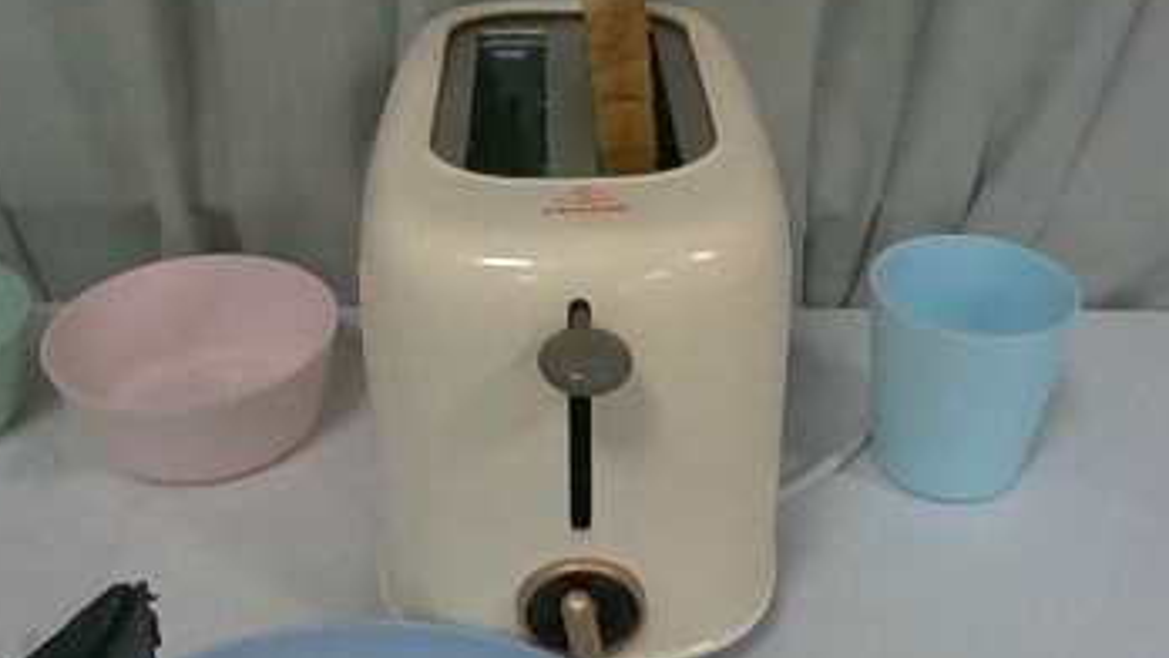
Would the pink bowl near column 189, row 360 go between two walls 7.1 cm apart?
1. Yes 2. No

2.

